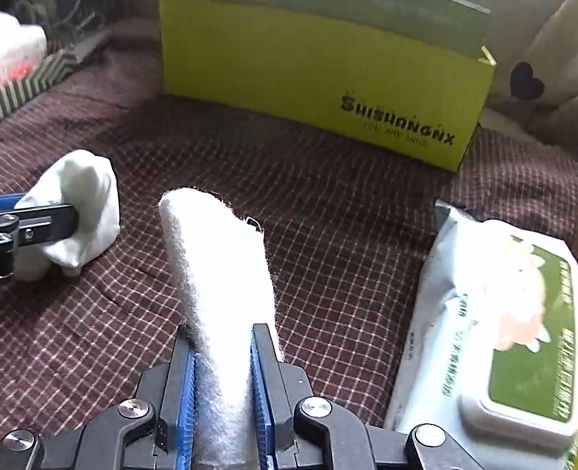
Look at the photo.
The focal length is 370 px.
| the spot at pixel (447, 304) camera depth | 0.141 metres |
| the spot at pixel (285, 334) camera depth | 0.185 metres |
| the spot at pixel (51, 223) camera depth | 0.160 metres |
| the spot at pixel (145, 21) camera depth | 0.478 metres |
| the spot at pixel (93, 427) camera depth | 0.064 metres |
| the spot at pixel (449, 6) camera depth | 0.204 metres |
